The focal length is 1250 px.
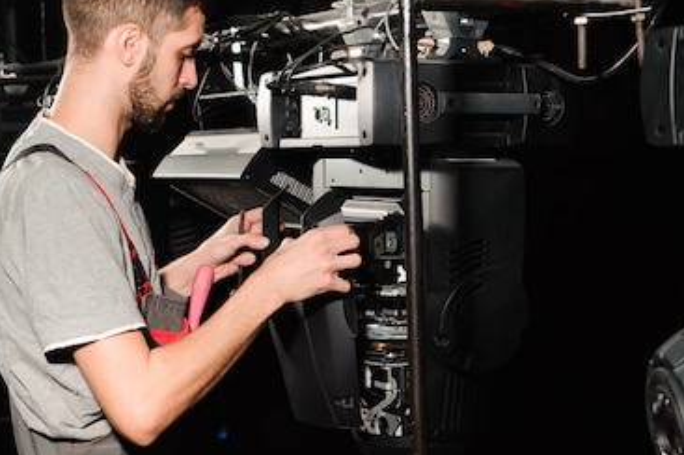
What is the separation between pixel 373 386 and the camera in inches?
97.1

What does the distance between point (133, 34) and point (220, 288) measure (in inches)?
58.1

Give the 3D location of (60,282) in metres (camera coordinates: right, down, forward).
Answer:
(-0.38, 0.07, 1.67)

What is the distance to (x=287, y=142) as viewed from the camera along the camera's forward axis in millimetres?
2500

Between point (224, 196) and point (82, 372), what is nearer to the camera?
point (82, 372)

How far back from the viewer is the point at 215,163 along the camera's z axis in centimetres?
284

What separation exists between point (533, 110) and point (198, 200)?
1.07 m

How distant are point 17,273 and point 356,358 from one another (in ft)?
2.82

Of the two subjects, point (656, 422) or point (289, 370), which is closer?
point (656, 422)

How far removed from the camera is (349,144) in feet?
7.62

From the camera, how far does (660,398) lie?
1.51 m

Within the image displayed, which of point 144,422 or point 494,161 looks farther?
point 494,161

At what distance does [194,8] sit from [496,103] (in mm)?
718

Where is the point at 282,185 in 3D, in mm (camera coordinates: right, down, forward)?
(-133, -94, 2796)

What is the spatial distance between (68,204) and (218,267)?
0.56 m

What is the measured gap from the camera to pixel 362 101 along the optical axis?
227 cm

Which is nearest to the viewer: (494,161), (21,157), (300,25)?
(21,157)

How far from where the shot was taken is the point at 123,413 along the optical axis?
1.65 m

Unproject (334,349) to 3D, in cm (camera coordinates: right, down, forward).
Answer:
(-1, 24, 245)

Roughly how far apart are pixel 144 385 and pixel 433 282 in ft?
2.61

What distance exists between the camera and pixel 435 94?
2.33 m

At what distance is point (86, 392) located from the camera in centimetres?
179

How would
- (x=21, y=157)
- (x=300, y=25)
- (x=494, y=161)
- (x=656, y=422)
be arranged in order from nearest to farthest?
(x=656, y=422), (x=21, y=157), (x=494, y=161), (x=300, y=25)
